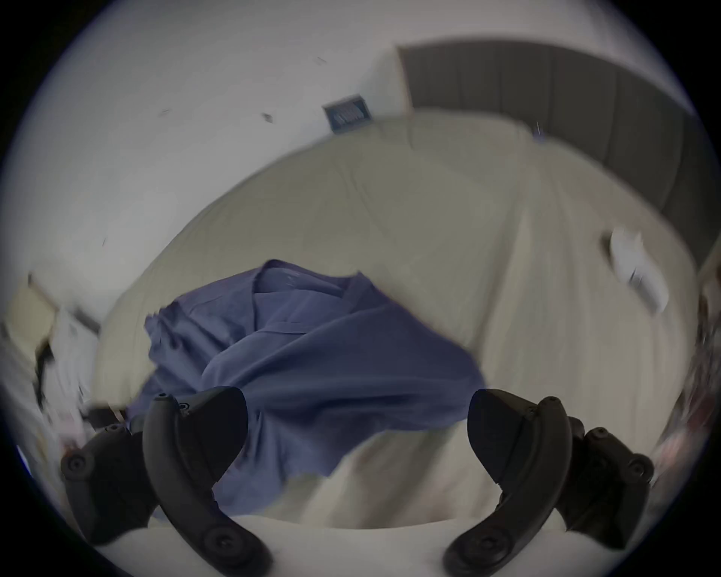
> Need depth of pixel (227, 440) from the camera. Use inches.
2.8 in
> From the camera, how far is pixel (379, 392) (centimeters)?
17.3 cm
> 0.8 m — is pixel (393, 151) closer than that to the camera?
yep
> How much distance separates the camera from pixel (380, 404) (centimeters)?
17.3 cm
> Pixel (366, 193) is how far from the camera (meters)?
0.323 m
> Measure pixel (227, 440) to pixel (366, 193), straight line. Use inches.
13.6 in
